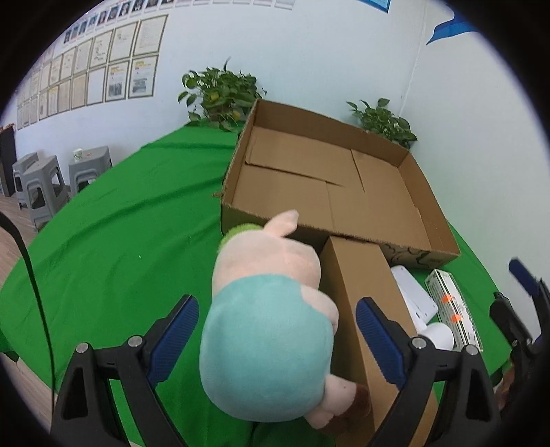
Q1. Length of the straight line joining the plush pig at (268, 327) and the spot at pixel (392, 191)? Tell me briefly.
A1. 47.6 cm

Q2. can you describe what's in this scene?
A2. a pink and teal plush toy sits on a green-covered table near brown cardboard boxes and some white items. dark gripper fingers reach in from the bottom of the view. behind the table there are leafy plants, grey stools and framed papers on a white wall.

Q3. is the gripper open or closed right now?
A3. it's open

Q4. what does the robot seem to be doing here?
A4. it looks like it's getting ready to pick up the plush toy.

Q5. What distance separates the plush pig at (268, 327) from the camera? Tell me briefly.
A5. The camera is 10.4 cm from the plush pig at (268, 327).

